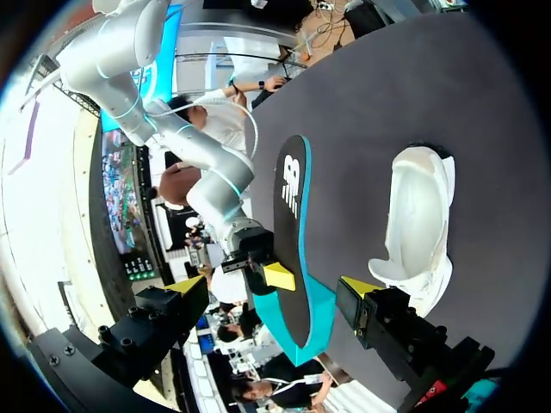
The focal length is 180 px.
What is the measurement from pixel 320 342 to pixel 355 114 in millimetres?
671

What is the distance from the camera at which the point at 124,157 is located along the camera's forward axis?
4.812 metres

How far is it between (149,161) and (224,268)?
7891mm

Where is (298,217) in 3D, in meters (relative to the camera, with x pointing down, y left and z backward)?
(0.006, -0.022, -0.161)

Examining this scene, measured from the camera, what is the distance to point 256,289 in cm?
29.0

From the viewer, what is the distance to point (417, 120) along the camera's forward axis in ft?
0.653

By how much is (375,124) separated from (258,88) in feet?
3.470

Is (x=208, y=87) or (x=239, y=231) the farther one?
(x=208, y=87)

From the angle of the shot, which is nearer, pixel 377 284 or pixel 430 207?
pixel 430 207

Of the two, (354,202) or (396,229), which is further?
(354,202)

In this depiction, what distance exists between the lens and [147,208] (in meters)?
5.845

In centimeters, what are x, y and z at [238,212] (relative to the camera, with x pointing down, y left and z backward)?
(0.3, 8.4, -43.2)

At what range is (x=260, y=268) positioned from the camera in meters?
0.223

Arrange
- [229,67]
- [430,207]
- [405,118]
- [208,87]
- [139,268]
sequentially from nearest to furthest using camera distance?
[430,207] → [405,118] → [208,87] → [229,67] → [139,268]

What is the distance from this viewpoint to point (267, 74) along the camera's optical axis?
5.704 ft

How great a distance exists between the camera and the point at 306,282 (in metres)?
0.165

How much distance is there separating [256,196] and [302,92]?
565 mm

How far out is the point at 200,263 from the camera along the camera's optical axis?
5.439 m

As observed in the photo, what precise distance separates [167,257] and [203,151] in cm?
765.2

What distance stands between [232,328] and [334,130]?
192.6 centimetres

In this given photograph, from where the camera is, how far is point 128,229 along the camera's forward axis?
526.6 cm

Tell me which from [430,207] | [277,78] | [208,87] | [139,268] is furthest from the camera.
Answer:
[139,268]

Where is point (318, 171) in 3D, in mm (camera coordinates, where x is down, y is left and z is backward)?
(-103, -119, -462)
